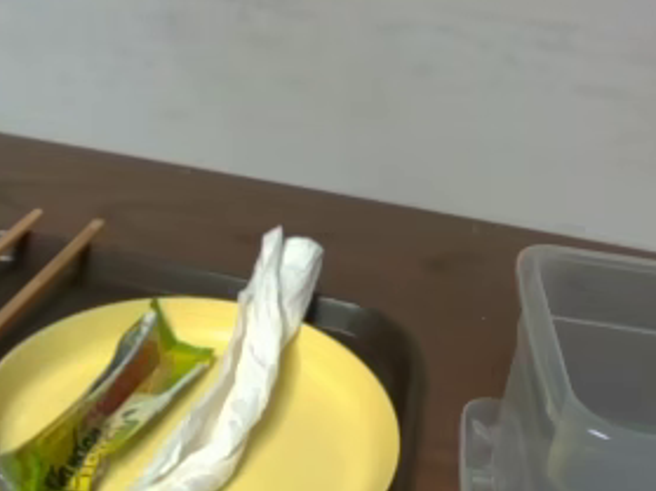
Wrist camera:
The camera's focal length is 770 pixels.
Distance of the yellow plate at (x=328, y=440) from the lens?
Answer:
approximately 346 millimetres
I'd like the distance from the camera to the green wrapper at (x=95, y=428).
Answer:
approximately 313 millimetres
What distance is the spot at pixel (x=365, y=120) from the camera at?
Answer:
approximately 597 millimetres
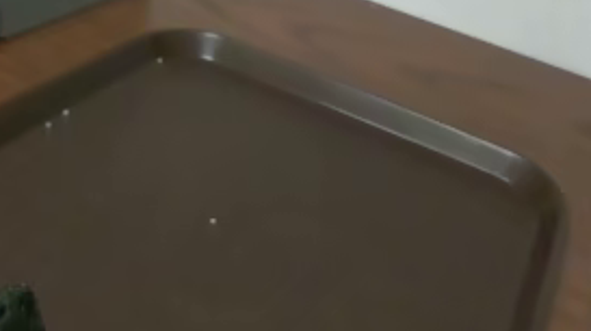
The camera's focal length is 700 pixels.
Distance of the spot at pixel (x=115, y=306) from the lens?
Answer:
approximately 314 millimetres
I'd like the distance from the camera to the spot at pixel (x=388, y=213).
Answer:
approximately 390 millimetres
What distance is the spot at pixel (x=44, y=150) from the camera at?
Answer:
approximately 390 millimetres
